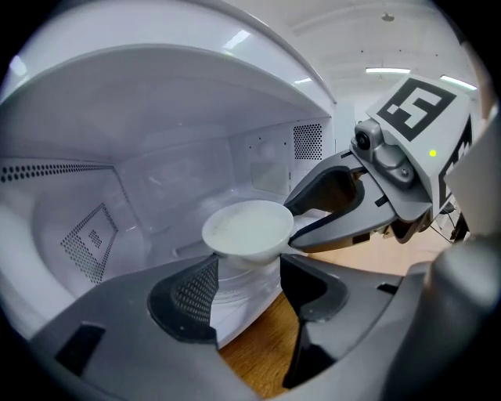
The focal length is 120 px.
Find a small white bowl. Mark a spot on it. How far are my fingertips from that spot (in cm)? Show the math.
Where the fingertips would meet: at (258, 253), depth ≈ 11.0 cm
Small white bowl: at (246, 228), depth ≈ 11.1 cm
Ahead = object depth - fingertip depth = 11.1 - 11.0 = 0.1 cm
Right of the fingertips ≈ -1.1 cm
Down from the fingertips ≈ -2.6 cm
Straight-line distance = sqrt(ahead^2 + right^2 + down^2) = sqrt(0.1^2 + (-1.1)^2 + (-2.6)^2) = 2.8 cm
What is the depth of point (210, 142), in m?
0.28
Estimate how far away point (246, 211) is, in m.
0.13
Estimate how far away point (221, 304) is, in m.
0.10
